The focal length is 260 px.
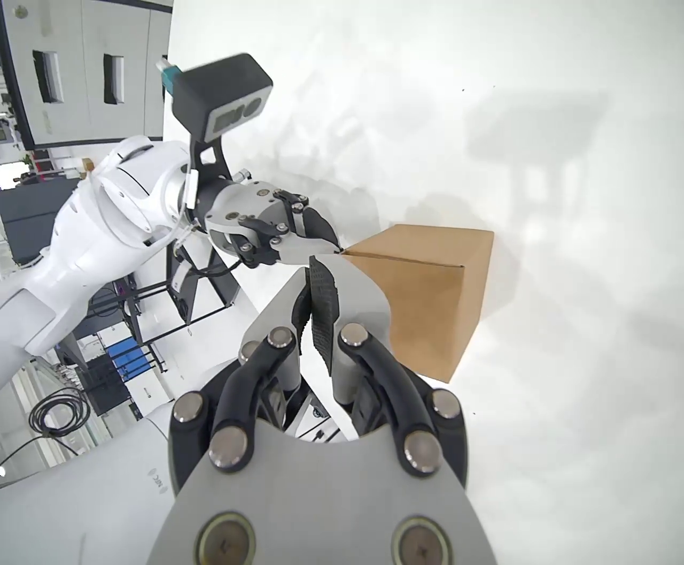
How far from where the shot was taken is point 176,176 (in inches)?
9.71

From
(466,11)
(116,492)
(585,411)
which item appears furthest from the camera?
(116,492)

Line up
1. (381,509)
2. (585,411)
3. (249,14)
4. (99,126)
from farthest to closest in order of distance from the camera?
(99,126)
(249,14)
(585,411)
(381,509)

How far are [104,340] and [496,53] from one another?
19.052 feet

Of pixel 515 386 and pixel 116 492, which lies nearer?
pixel 515 386

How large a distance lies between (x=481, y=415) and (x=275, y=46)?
0.43 m

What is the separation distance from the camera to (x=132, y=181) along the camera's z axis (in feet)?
0.82

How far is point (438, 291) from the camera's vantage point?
0.466 ft

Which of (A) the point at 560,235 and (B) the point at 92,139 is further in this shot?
(B) the point at 92,139

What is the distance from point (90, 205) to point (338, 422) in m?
0.45

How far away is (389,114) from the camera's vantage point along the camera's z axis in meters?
0.21

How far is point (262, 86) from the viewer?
17.1 centimetres

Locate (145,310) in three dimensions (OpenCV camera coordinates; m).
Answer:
(-3.111, 0.686, 4.131)

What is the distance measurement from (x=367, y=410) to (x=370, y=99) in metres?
0.23

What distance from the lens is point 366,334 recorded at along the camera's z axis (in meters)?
0.08

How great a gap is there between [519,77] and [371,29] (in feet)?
0.39

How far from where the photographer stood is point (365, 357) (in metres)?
0.08

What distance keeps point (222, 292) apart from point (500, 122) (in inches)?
84.44

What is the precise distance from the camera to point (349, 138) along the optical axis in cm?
23.8

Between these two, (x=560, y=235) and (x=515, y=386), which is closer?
(x=560, y=235)

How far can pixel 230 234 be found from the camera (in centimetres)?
21.1

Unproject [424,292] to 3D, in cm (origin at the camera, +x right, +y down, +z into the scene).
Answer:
(5.3, 1.3, 14.8)

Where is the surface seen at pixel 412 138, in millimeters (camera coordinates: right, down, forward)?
(63, -105, 202)
